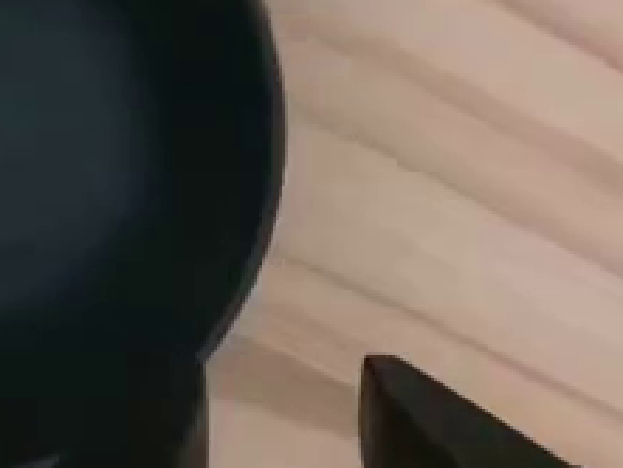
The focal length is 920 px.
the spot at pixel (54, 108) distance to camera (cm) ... 24.0
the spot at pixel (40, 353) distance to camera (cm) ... 22.8
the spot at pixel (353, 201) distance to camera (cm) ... 26.3
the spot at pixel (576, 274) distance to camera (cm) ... 27.4
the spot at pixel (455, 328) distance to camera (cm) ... 27.2
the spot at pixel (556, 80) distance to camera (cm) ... 26.5
